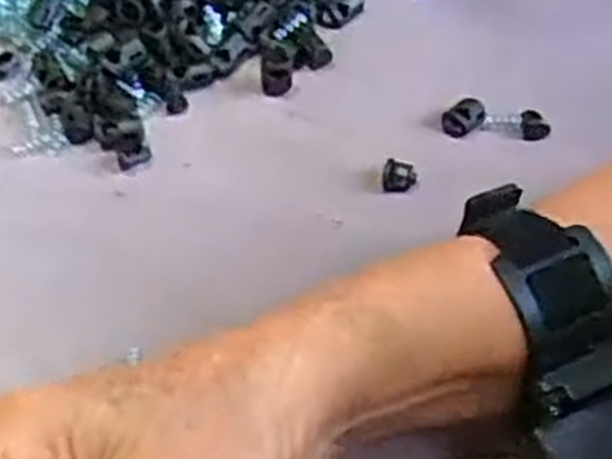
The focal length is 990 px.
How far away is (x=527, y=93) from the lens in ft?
1.423

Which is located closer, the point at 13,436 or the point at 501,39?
the point at 13,436

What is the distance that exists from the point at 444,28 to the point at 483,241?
0.188 m

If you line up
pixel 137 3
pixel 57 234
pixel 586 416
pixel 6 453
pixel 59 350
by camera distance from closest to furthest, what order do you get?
1. pixel 6 453
2. pixel 586 416
3. pixel 59 350
4. pixel 57 234
5. pixel 137 3

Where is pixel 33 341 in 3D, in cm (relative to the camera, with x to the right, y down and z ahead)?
(-9.7, 3.9, 36.6)

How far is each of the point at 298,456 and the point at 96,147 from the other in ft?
0.712

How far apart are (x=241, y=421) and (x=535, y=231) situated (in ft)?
0.391

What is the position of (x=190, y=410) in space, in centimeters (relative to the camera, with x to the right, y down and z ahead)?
(-2.8, 4.4, 24.6)

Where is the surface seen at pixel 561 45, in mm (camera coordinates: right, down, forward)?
(123, -89, 463)

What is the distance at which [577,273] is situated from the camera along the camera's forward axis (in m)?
0.298

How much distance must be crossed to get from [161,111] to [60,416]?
0.222 m

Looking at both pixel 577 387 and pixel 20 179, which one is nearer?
pixel 577 387

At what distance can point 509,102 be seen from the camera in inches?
16.85

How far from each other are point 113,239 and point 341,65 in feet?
0.431

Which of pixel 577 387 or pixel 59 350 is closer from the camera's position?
pixel 577 387

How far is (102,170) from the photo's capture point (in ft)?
1.386

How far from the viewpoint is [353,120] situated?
42.7 cm

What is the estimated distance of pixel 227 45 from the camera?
0.453 m

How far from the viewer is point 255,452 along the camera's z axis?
24.4 centimetres

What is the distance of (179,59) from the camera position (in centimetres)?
44.8

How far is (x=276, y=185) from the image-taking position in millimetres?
404

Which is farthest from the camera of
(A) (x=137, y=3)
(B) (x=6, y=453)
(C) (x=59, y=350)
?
(A) (x=137, y=3)

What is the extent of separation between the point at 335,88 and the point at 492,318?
18.1 centimetres
